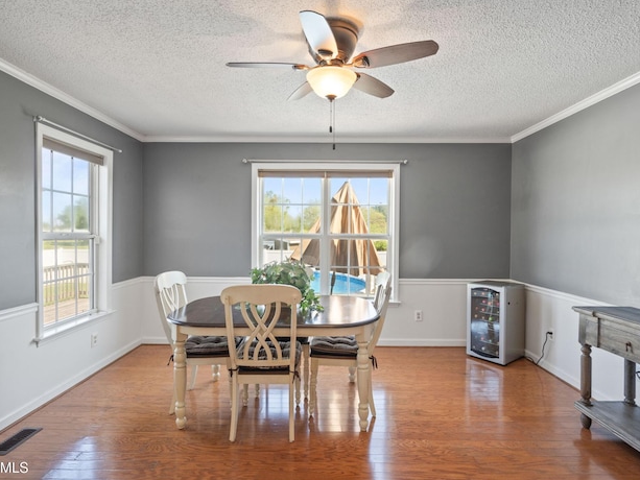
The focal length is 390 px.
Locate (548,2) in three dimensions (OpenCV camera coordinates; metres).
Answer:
(1.08, -1.12, 1.84)

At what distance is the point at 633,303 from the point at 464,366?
158 cm

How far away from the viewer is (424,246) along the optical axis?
4.53m

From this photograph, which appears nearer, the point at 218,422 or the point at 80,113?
the point at 218,422

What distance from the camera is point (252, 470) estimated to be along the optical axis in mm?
2152

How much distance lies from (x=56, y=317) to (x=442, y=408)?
3161mm

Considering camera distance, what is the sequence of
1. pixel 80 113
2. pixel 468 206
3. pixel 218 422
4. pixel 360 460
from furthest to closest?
pixel 468 206 → pixel 80 113 → pixel 218 422 → pixel 360 460

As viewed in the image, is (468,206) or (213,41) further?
(468,206)

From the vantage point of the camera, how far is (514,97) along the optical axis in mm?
3136

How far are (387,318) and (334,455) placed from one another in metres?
2.36

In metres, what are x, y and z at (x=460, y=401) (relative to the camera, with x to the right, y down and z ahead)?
(1.09, 1.25, 3.03)

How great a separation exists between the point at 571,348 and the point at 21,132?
4.60 metres

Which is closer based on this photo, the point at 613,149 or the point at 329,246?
the point at 613,149

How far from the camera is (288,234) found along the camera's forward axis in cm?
461

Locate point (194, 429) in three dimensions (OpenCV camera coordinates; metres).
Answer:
(-0.82, 1.25, 2.59)

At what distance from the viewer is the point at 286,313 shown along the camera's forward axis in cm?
273

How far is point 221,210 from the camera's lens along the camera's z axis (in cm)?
455

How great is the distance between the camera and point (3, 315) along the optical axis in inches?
101

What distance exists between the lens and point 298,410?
2836mm

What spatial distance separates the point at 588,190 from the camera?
3.20 metres

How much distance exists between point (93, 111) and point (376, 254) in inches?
126

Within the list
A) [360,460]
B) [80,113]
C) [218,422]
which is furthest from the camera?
[80,113]

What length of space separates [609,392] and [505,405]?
2.53 feet
